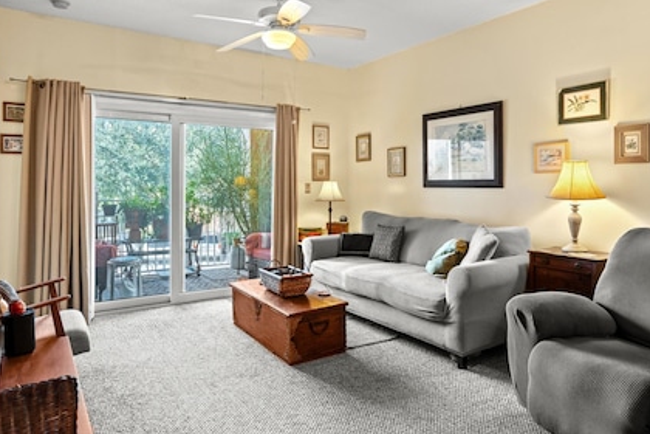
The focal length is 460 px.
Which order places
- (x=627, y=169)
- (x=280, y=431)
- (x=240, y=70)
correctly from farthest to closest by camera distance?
1. (x=240, y=70)
2. (x=627, y=169)
3. (x=280, y=431)

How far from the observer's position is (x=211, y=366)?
10.4 feet

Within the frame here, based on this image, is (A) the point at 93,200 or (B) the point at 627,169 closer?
(B) the point at 627,169

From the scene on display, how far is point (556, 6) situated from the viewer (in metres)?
3.46

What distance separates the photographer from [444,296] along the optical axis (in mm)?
3121

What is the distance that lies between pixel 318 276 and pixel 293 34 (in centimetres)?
231

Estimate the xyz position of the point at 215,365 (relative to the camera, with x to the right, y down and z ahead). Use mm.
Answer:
(-728, 978, 3181)

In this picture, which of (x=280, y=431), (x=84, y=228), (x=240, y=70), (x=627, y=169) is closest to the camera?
(x=280, y=431)

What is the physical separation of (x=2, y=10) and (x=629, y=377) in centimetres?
492

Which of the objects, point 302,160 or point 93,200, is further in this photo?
point 302,160

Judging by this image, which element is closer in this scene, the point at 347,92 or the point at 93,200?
the point at 93,200

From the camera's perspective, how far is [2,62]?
3809mm

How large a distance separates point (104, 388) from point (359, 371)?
155 centimetres

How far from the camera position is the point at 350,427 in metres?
2.39

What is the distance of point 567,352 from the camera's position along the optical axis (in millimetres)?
2093

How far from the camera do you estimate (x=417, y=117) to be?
15.8 feet

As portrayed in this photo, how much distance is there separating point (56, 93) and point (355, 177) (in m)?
3.30

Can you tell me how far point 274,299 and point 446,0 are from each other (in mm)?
2660

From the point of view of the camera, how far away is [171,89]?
15.0 ft

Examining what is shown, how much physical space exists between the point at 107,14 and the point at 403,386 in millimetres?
3785

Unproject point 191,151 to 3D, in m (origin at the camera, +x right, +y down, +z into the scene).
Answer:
(-1.40, -0.70, 4.82)

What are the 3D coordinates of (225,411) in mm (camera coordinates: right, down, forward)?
(-532, 1028, 2558)

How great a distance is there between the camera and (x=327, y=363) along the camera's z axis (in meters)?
3.18
